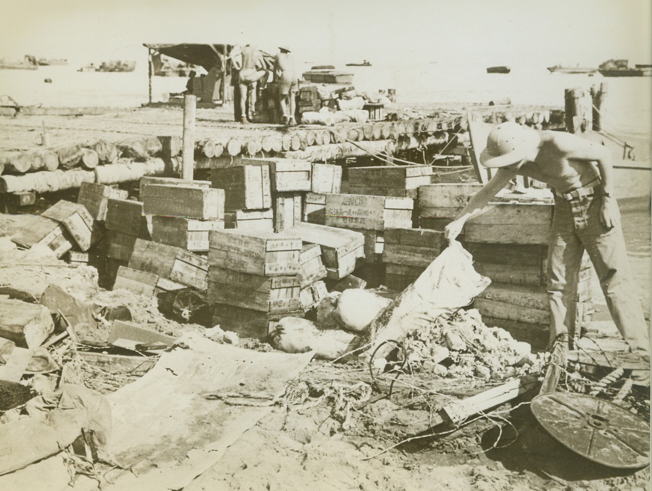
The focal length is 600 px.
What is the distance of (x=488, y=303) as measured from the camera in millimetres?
6105

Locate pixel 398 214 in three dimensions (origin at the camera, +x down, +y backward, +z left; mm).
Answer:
(-371, -7199, -876)

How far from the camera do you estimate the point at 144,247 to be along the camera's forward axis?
23.3 ft

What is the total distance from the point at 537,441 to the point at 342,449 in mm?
1317

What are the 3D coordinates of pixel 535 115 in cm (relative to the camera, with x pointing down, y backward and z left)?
(-314, -1443, -508)

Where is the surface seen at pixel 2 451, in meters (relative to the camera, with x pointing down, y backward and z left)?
(1.28, -3.71, 2.01)

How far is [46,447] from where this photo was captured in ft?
12.2

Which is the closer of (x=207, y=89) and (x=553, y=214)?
(x=553, y=214)

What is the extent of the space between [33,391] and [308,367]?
2175 mm

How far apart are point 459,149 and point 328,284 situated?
857 cm

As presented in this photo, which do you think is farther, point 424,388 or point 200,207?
point 200,207

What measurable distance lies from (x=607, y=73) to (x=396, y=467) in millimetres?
4019

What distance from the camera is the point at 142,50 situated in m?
20.6

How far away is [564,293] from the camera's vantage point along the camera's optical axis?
5.06 metres

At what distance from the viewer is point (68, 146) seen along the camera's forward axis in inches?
303

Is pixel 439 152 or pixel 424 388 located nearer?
pixel 424 388

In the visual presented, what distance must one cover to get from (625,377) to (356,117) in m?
10.4

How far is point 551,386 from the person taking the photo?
4227 mm

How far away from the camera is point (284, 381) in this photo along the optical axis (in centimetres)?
491

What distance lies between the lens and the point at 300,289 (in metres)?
6.43

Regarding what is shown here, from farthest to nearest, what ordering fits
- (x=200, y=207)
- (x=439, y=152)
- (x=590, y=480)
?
1. (x=439, y=152)
2. (x=200, y=207)
3. (x=590, y=480)

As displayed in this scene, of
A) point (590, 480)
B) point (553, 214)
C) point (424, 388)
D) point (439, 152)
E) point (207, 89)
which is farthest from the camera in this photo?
point (207, 89)

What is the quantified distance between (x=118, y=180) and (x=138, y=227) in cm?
129
